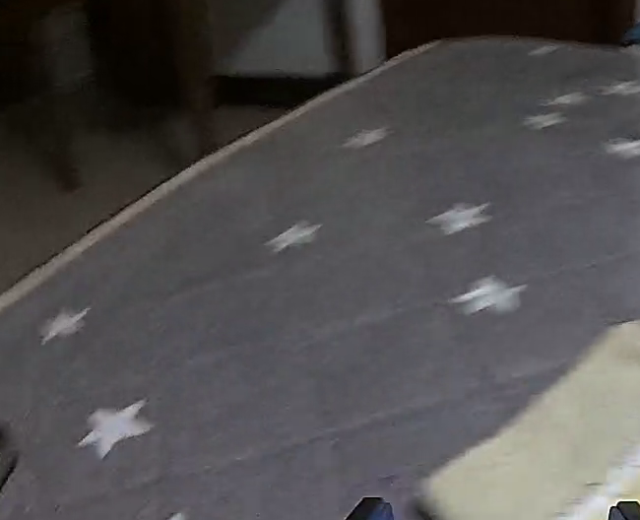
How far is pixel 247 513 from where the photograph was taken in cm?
19.6

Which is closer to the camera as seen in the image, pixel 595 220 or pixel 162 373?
pixel 162 373

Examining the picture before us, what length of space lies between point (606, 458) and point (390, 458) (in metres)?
0.06

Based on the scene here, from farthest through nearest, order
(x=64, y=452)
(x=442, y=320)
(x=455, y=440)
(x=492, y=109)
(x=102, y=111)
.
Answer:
(x=102, y=111)
(x=492, y=109)
(x=442, y=320)
(x=64, y=452)
(x=455, y=440)

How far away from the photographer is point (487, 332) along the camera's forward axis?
0.25 metres

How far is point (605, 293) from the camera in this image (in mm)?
258

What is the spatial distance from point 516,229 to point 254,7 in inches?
97.76

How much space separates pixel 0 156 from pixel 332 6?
5.277 feet

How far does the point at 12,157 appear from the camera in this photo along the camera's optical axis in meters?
2.95

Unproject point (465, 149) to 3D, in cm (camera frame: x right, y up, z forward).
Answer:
(7.8, 6.1, 39.3)

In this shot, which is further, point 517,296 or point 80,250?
point 80,250

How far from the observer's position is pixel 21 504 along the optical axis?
21.4cm

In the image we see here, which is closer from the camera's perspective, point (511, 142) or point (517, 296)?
point (517, 296)

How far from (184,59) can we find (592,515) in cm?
183.6

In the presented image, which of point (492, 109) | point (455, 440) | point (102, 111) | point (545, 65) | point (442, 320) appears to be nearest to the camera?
point (455, 440)

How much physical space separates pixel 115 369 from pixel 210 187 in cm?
15.4

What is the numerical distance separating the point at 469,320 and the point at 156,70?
10.440ft

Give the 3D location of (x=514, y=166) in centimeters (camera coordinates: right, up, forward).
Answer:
(9.8, 4.9, 36.6)

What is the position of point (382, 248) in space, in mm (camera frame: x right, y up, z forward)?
(27, 5, 312)

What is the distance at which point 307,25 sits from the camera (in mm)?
2507

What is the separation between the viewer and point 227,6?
265.2cm

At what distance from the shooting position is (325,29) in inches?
97.47

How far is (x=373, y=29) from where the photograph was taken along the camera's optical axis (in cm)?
237.3
